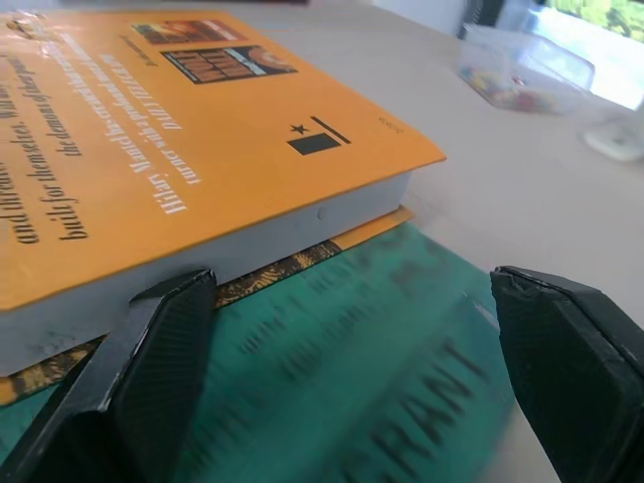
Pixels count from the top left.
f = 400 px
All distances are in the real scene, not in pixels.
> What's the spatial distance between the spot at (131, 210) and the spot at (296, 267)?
about 5.3cm
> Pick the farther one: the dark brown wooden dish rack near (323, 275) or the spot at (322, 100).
no dark brown wooden dish rack visible
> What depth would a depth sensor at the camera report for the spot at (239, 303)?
about 11.1cm
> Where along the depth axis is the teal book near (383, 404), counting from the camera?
about 9.7cm
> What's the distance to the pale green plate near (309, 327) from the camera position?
not in view
